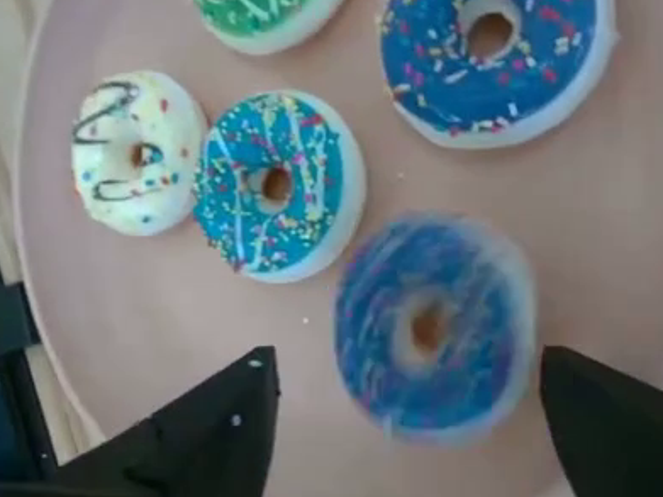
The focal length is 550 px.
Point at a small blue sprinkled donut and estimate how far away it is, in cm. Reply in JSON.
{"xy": [278, 177], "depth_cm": 14.4}
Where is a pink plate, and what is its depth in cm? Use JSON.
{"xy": [611, 195], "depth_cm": 11.5}
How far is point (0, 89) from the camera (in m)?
0.22
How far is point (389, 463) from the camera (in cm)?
13.6
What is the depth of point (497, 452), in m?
0.12
